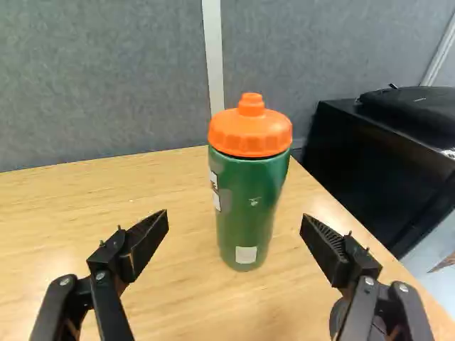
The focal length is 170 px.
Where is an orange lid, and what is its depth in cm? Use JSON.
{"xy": [250, 135], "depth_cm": 11.1}
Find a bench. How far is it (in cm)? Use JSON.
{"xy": [64, 234], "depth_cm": 27.0}
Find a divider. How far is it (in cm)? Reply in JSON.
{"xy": [100, 78], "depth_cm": 38.2}
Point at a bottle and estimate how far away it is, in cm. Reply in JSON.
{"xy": [247, 198], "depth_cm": 13.9}
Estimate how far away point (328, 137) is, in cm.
54.8
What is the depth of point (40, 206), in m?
0.317
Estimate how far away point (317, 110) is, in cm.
57.7
